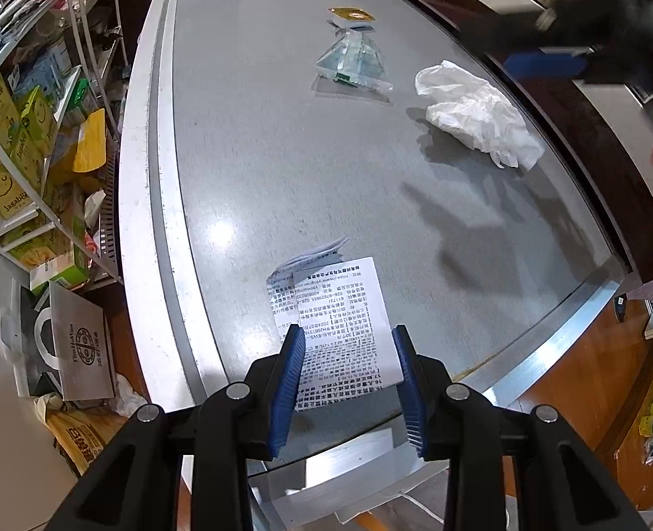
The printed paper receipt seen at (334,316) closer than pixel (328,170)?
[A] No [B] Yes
[B]
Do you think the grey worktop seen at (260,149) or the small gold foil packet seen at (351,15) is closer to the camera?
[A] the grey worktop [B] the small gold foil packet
[A]
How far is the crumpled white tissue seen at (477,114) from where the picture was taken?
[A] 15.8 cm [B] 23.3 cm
[A]
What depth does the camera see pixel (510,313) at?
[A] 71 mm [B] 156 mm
[B]
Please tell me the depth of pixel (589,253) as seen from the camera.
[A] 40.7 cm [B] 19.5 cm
[B]
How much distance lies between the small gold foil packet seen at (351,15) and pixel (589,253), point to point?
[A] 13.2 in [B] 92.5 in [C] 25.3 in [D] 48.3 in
[A]
